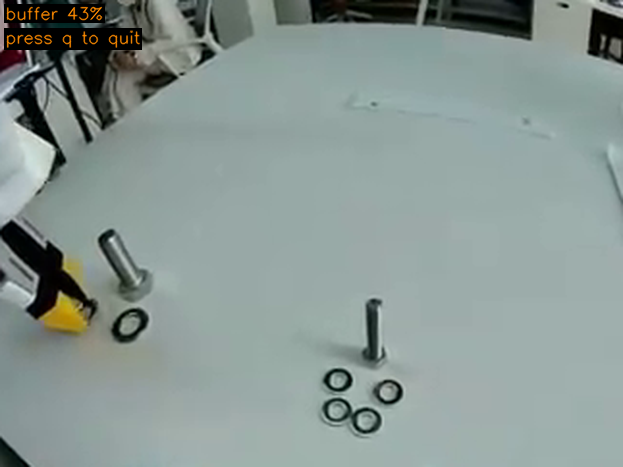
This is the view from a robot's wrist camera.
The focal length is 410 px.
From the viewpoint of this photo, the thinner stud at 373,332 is twenty-four centimetres away.
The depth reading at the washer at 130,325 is thirty-two centimetres.
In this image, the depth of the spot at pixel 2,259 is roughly twenty-four centimetres.
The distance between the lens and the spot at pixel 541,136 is forty-eight centimetres.
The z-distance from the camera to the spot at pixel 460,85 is sixty-two centimetres.
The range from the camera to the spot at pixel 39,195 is fifty-six centimetres.
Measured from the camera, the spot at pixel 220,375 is twenty-seven centimetres away.
